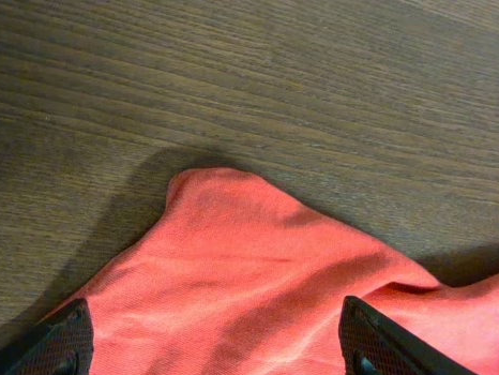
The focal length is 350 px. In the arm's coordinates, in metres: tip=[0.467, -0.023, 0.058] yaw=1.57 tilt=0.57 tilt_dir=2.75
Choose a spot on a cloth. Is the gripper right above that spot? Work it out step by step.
Cloth: pixel (215, 299)
Where the gripper would land: (181, 276)
Error right in the picture ≈ 0.016 m
Error up in the picture ≈ -0.012 m
Picture right, in the arm's axes = (cos(yaw), sin(yaw)) = (cos(1.57), sin(1.57)) = (0.001, 1.000)
Picture up, in the arm's axes = (-sin(yaw), cos(yaw)) = (-1.000, 0.001)
Move = error right × picture right + error up × picture up = 0.016 × (0.001, 1.000) + (-0.012) × (-1.000, 0.001) = (0.012, 0.016) m
Target = tip + move = (0.467, -0.023) + (0.012, 0.016) = (0.479, -0.007) m
Length of the move = √(0.012² + 0.016²) = 0.02000 m
Lined up (within 0.02 m)? 0.02000 ≥ 0.02, so no
